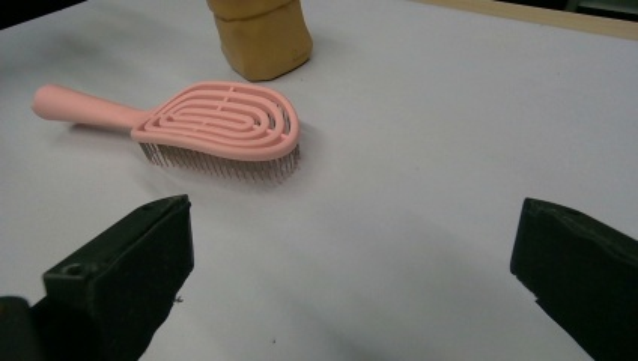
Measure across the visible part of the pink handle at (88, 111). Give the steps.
Actual span ≈ 2.2 cm
Endpoints: (85, 124), (93, 96)
Apparent span = √((93 - 85)² + (124 - 96)²) = 29 px
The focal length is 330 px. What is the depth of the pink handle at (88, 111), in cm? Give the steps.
Depth = focal length · actual span / apparent span = 330 · 2.2 / 29 = 25.0 cm
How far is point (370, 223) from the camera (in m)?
0.187
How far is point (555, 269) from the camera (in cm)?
7.4
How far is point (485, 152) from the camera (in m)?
0.213
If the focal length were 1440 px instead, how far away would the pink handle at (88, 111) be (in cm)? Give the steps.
Depth = focal length · actual span / apparent span = 1440 · 2.2 / 29 = 109.2 cm
